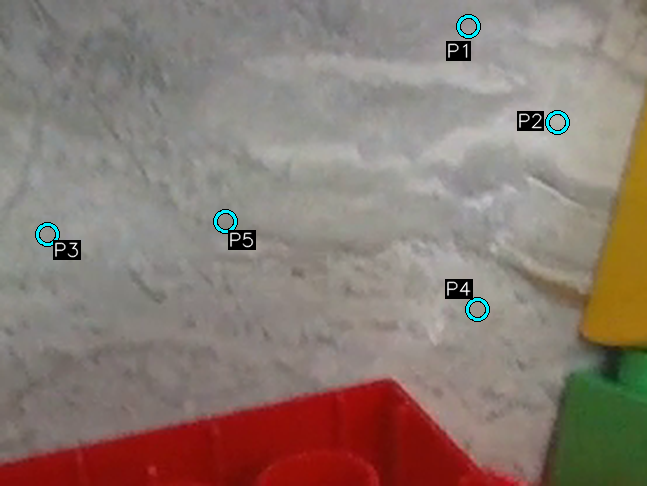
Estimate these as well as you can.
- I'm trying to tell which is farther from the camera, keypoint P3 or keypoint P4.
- Keypoint P4
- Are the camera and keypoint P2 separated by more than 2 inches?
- Yes
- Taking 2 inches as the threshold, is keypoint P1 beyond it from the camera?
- Yes
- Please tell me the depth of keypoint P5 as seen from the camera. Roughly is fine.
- 4 inches
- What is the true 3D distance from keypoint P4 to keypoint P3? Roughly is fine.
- 2 inches
